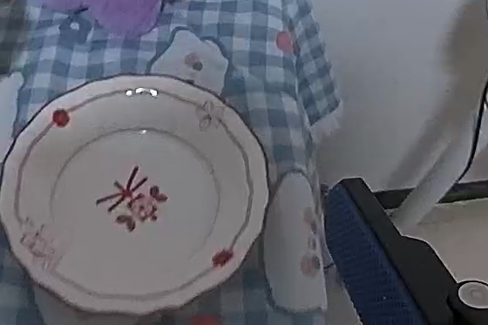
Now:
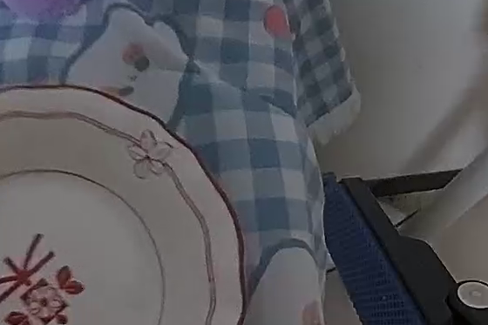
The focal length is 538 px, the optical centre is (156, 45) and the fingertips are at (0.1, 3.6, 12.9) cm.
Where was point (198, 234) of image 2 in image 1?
[241, 160]
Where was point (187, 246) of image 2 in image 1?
[234, 167]
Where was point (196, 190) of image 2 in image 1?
[240, 135]
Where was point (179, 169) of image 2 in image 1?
[229, 123]
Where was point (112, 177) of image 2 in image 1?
[184, 130]
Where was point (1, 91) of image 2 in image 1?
[110, 78]
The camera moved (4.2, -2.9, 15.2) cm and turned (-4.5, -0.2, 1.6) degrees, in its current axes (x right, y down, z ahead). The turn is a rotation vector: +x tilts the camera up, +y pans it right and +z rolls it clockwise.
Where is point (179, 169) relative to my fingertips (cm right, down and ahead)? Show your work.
In image 1: (229, 123)
Lens distortion: small
Without the rotation = (229, 123) rotated by (4.5, 0.2, -1.6) degrees = (232, 78)
Disparity in y = 78 - 169 = -91 px
Pixels from centre = 78 - 45 = 33 px
Depth = (focal length * move down - pixels from centre * move ahead) / disparity = (538 * (-2.9) - 33 * 15.2) / (-91) = (-1560.2 - 501.6) / (-91) = -2061.8 / (-91) = 22.7 cm
Right of the camera = (x - centre x) * depth / focal length = (179 - 156) * 22.7 / 538 = 1.0 cm
Down from the camera = (y - centre y) * depth / focal length = (169 - 45) * 22.7 / 538 = 5.2 cm
Offset = (right, down, depth) - fingertips = (1.0, 5.2, 22.7) - (0.1, 3.6, 12.9) = (0.9, 1.6, 9.8) cm
Between the fingers? no
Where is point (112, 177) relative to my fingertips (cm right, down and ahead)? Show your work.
In image 1: (184, 130)
Lens distortion: small
Without the rotation = (184, 130) rotated by (4.5, 0.2, -1.6) degrees = (187, 86)
Disparity in y = 86 - 177 = -91 px
Pixels from centre = 86 - 45 = 41 px
Depth = (focal length * move down - pixels from centre * move ahead) / disparity = (538 * (-2.9) - 41 * 15.2) / (-91) = (-1560.2 - 623.2) / (-91) = -2183.4 / (-91) = 24.0 cm
Right of the camera = (x - centre x) * depth / focal length = (112 - 156) * 24.0 / 538 = -2.0 cm
Down from the camera = (y - centre y) * depth / focal length = (177 - 45) * 24.0 / 538 = 5.9 cm
Offset = (right, down, depth) - fingertips = (-2.0, 5.9, 24.0) - (0.1, 3.6, 12.9) = (-2.1, 2.3, 11.1) cm
Between the fingers? no
